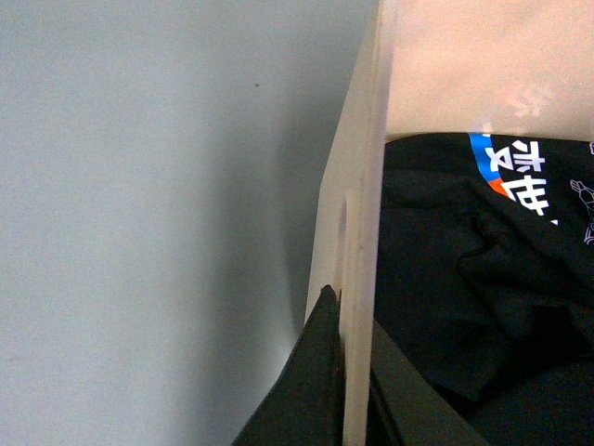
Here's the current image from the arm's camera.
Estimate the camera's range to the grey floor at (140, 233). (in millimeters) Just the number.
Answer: 326
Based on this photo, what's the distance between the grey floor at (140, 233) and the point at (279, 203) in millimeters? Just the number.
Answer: 126
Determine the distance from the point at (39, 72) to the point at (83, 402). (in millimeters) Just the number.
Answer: 299
